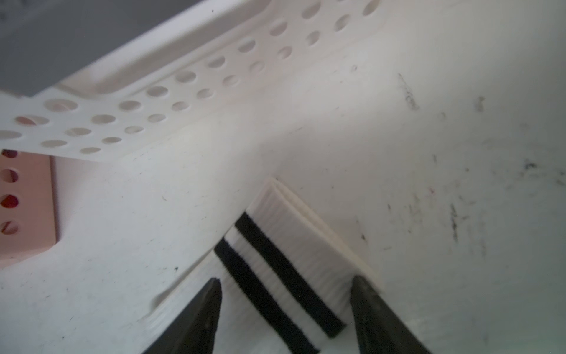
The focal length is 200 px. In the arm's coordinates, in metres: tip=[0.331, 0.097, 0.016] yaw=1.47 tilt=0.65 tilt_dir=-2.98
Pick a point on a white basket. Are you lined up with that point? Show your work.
White basket: at (160, 83)
Where the gripper would land if lowered vertically: (288, 281)
Offset right in the picture ≈ -0.047 m
Offset up in the picture ≈ 0.083 m
Picture right, in the arm's axes = (cos(yaw), sin(yaw)) = (cos(1.47), sin(1.47)) = (0.101, 0.995)
Picture up, in the arm's axes = (-sin(yaw), cos(yaw)) = (-0.995, 0.101)
Move = offset right × picture right + offset up × picture up = -0.047 × (0.101, 0.995) + 0.083 × (-0.995, 0.101) = (-0.087, -0.038) m
Goal = tip + move = (0.331, 0.097) + (-0.087, -0.038) = (0.244, 0.059) m
Distance to move = √((-0.087)² + (-0.038)²) = 0.095 m
Lined up (within 0.02 m)? 0.095 ≥ 0.02, so no
